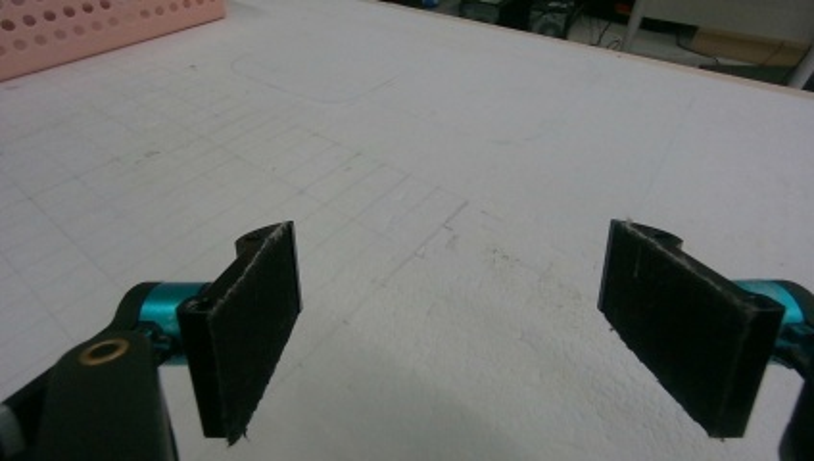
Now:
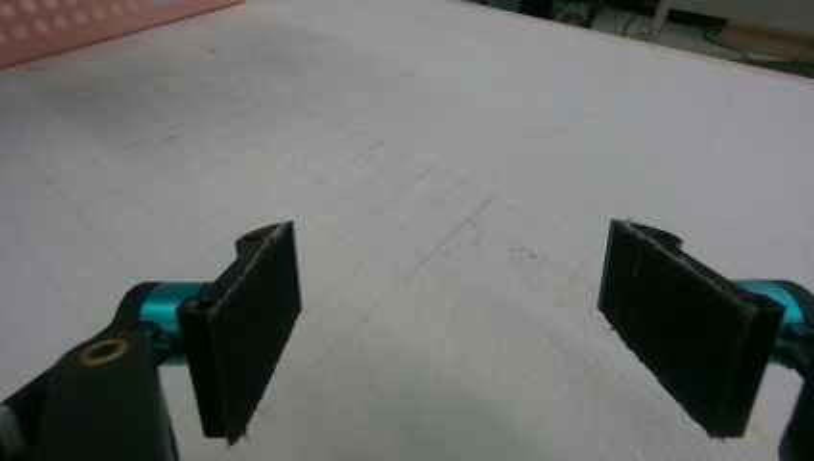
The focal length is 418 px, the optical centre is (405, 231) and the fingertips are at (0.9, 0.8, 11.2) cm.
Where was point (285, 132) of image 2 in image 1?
[265, 145]
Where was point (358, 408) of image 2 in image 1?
[339, 407]
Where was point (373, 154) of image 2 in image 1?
[351, 164]
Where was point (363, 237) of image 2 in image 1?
[343, 244]
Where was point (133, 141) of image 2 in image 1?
[115, 157]
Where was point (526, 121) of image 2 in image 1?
[500, 129]
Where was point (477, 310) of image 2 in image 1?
[452, 310]
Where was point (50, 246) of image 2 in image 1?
[33, 262]
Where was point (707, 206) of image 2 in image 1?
[669, 205]
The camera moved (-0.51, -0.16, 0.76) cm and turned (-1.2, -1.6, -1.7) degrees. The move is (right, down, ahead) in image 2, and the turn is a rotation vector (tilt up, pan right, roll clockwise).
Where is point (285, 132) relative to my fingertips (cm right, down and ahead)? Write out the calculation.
In image 1: (265, 145)
Lens distortion: small
With the camera's turn undone = (265, 145) rotated by (1.2, 1.6, 1.7) degrees = (280, 133)
Disparity in x = 280 - 285 = -5 px, too small to triangulate
Estimated depth ≈ 25.9 cm
Right of the camera = (x - centre x) · depth / focal length = (285 - 405) · 25.9 / 418 = -7.4 cm
Down from the camera = (y - centre y) · depth / focal length = (132 - 231) · 25.9 / 418 = -6.1 cm
Offset = (right, down, depth) - fingertips = (-7.4, -6.1, 25.9) - (0.9, 0.8, 11.2) = (-8.3, -6.9, 14.7) cm
Would closing now pinch that exact spot? no
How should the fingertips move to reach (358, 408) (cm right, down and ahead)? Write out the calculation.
In image 1: (339, 407)
Lens distortion: small
With the camera's turn undone = (339, 407) rotated by (1.2, 1.6, 1.7) degrees = (346, 394)
Disparity in y = 394 - 408 = -14 px
Pixels from centre = 394 - 231 = 163 px
Depth = (focal length · move down - pixels from centre · move ahead) / disparity = (418 · (-0.16) - 163 · 0.76) / (-14) = (-66.88 - 123.88) / (-14) = -190.76 / (-14) = 13.6 cm
Right of the camera = (x - centre x) · depth / focal length = (358 - 405) · 13.6 / 418 = -1.5 cm
Down from the camera = (y - centre y) · depth / focal length = (408 - 231) · 13.6 / 418 = 5.8 cm
Offset = (right, down, depth) - fingertips = (-1.5, 5.8, 13.6) - (0.9, 0.8, 11.2) = (-2.4, 5.0, 2.4) cm
Would closing now pinch that exact spot? no
